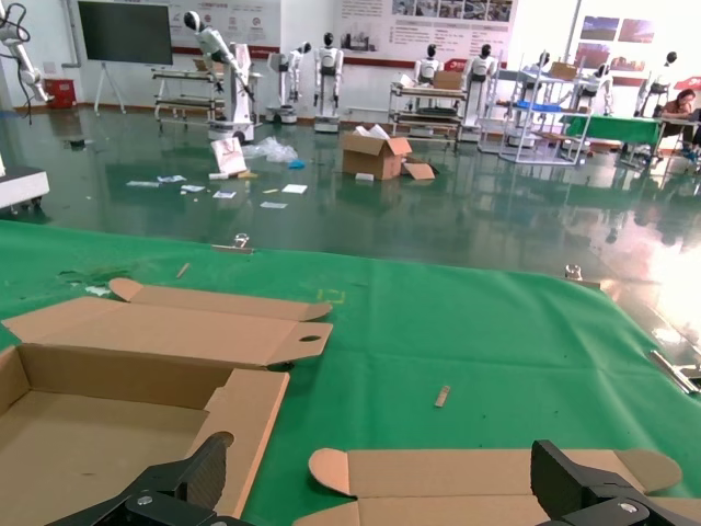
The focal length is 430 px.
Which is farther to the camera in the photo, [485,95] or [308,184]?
[485,95]

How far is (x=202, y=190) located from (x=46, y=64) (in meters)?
3.938

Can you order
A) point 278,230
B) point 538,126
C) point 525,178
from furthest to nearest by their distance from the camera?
1. point 538,126
2. point 525,178
3. point 278,230

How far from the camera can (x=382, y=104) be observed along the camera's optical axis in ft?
18.906

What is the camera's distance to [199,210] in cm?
308.8

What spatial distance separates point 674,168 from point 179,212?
5.669m

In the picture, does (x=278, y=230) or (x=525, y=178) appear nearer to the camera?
(x=278, y=230)

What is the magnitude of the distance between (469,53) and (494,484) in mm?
5972

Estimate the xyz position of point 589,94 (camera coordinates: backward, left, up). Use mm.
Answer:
(-4827, -2692, 1944)

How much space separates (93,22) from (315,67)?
290.1cm

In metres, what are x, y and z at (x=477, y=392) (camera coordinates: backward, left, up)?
(-0.456, -0.132, -0.135)

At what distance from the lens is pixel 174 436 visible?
371 millimetres

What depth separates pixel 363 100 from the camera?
576.5 cm

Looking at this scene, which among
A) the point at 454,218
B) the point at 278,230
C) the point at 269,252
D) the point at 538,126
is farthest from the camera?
the point at 538,126

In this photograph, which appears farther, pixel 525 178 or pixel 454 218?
pixel 525 178

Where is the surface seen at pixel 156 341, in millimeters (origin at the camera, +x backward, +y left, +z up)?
(-426, 196, -75)

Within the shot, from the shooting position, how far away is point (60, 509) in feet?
0.986

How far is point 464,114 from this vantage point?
17.572ft

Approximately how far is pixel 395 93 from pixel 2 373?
5567 mm

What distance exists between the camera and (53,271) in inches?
24.74

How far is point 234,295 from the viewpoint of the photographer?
607 mm

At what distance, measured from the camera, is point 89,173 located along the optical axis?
365.4cm

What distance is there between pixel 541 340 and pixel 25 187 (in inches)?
123.88
